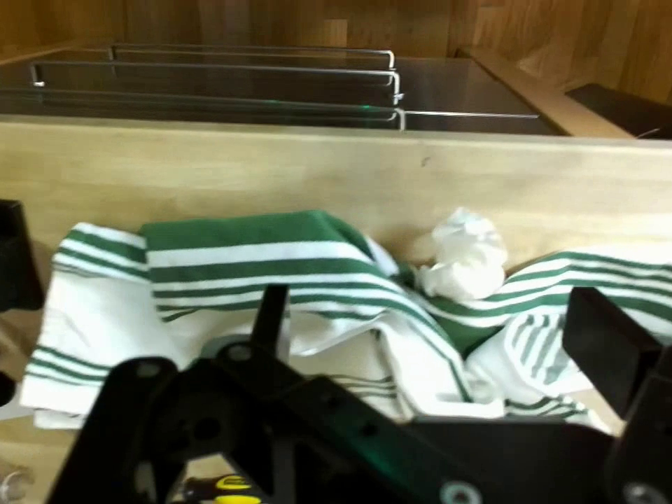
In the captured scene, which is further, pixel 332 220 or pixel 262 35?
pixel 262 35

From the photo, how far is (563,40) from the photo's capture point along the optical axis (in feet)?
3.875

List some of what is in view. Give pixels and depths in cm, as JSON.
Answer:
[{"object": "striped towel", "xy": [268, 270], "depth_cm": 36.5}, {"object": "crumpled napkin", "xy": [466, 257], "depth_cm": 37.3}]

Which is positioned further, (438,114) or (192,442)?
(438,114)

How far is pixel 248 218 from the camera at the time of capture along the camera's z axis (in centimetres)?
38.3

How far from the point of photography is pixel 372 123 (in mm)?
502

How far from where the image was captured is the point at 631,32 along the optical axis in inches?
45.70

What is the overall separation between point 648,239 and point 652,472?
0.372 meters

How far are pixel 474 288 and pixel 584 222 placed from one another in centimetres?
9.9

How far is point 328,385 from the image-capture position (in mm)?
97

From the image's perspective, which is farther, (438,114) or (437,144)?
(438,114)

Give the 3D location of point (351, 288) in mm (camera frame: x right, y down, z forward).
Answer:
(10, 25, 360)

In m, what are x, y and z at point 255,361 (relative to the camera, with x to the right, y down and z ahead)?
(-0.018, 0.024, 0.113)

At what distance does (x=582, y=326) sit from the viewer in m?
0.150

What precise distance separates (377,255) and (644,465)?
1.061 ft

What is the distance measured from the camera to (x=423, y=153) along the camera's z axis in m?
0.375

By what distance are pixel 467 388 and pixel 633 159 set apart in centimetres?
21.1

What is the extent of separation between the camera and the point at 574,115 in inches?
22.65
